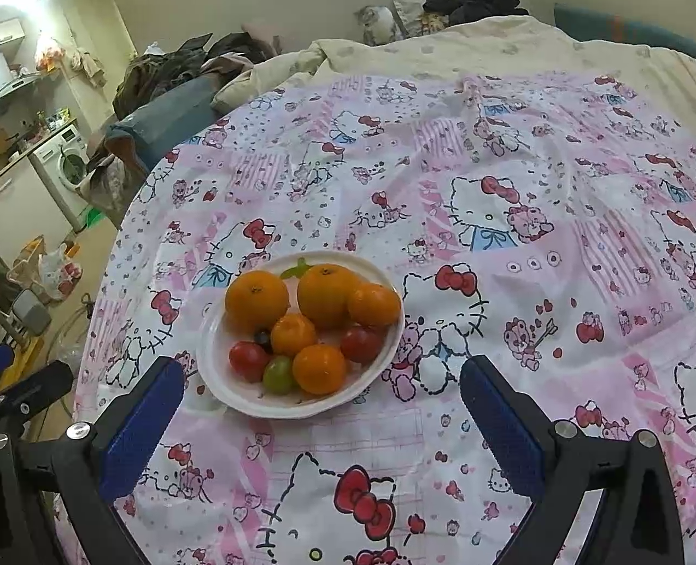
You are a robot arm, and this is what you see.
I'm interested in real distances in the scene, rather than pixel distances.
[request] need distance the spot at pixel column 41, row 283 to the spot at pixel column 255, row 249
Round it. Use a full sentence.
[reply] The spot at pixel column 41, row 283 and the spot at pixel column 255, row 249 are 75 inches apart.
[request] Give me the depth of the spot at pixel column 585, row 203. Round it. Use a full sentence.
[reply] The image puts the spot at pixel column 585, row 203 at a depth of 12 inches.
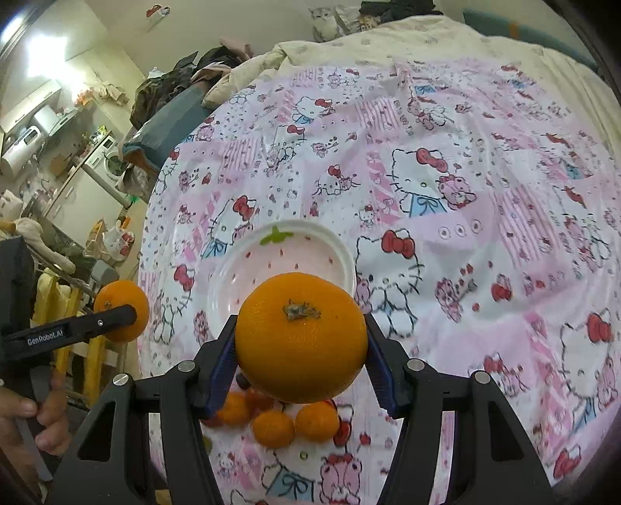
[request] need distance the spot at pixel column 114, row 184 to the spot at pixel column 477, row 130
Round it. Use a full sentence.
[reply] The spot at pixel column 114, row 184 and the spot at pixel column 477, row 130 are 115 inches apart.
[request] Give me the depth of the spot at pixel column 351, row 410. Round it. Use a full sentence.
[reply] The image puts the spot at pixel column 351, row 410 at a depth of 8 inches.
